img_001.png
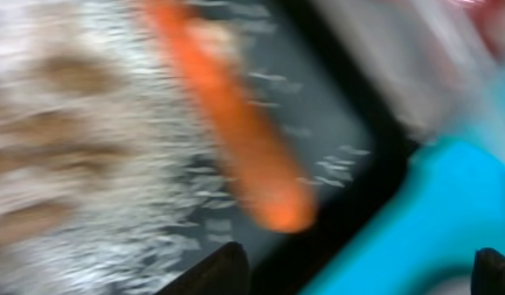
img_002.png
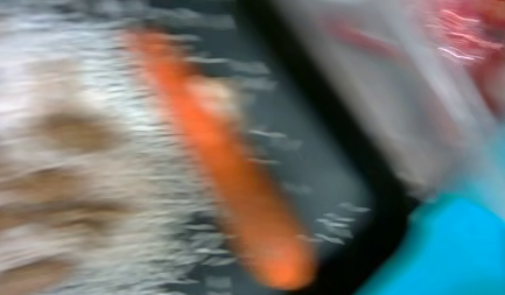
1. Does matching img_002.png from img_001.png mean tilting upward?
Yes
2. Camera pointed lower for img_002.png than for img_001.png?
No
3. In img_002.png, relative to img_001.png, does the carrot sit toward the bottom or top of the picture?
Bottom
